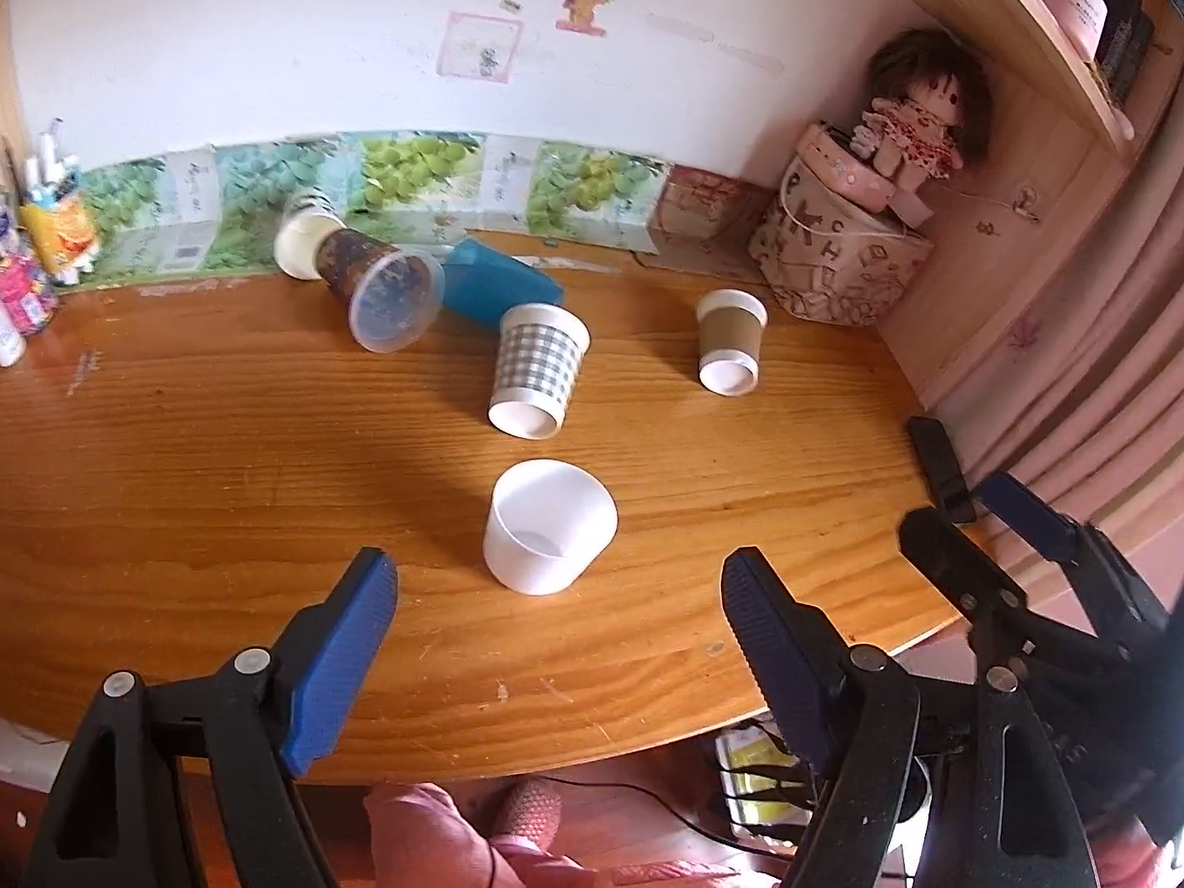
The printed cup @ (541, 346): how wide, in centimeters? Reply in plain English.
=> In reality, the printed cup @ (541, 346) is 6 cm wide.
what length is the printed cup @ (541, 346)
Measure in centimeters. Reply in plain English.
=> At its longest, the printed cup @ (541, 346) measures roughly 10 cm.
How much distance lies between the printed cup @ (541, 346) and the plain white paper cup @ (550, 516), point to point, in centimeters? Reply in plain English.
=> Between the printed cup @ (541, 346) and the plain white paper cup @ (550, 516), the distance is 14 cm.
